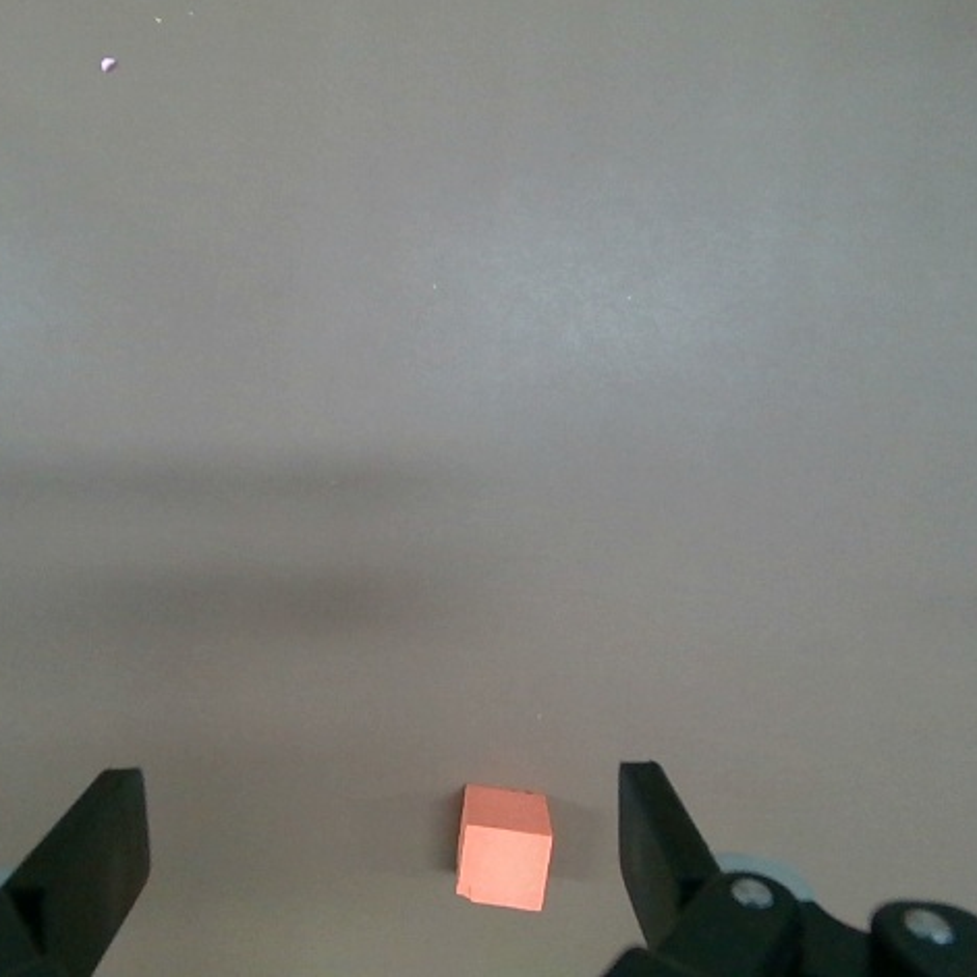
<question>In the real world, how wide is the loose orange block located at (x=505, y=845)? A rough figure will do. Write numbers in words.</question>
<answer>seven centimetres</answer>
